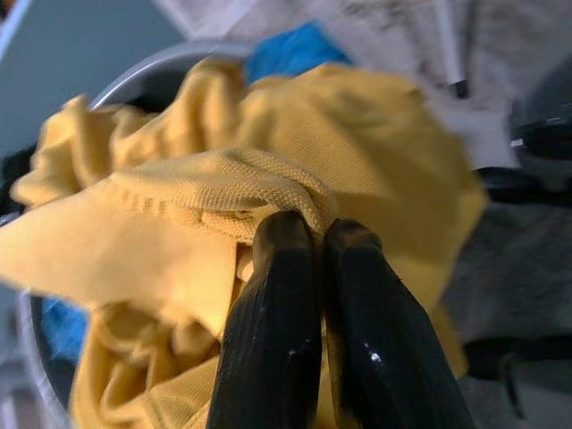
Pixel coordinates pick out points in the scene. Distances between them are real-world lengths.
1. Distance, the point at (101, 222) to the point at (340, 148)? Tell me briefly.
Roughly 9cm.
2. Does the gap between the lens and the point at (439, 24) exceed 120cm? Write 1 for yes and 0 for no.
0
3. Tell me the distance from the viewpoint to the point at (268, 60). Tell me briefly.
Somewhere near 23cm.
